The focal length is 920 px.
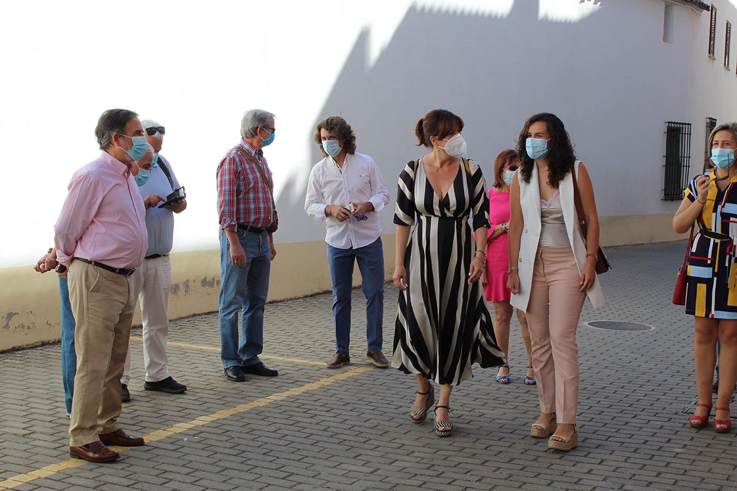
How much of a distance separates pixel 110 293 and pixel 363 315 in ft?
17.4

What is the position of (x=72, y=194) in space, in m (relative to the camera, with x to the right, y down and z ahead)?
(-1.57, -0.27, 4.86)

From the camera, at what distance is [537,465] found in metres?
4.95

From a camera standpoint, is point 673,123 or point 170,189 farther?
point 673,123

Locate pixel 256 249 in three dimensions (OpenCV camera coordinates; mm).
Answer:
(-845, 30, 6914)

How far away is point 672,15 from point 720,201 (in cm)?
1764

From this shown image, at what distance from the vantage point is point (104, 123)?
509cm

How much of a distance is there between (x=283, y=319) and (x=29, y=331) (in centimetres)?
270

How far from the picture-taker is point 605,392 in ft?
21.6

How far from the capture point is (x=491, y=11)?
1499 cm

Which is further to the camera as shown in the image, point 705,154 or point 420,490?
point 705,154

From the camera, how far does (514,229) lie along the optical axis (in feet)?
18.0

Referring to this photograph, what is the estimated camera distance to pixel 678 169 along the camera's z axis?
22094 mm

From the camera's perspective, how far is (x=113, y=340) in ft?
16.9

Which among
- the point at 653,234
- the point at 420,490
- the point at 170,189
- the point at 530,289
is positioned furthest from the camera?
the point at 653,234

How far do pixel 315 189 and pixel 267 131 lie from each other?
32.1 inches

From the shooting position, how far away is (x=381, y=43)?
12461 mm

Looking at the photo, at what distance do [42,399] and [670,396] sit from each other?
4381mm

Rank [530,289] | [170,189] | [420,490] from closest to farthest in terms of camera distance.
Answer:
[420,490] < [530,289] < [170,189]

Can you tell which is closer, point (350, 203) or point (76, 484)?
point (76, 484)

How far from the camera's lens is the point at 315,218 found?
741cm

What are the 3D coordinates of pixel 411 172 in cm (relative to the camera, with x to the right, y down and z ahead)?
(27, -46, 575)

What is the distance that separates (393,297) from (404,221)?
5830mm
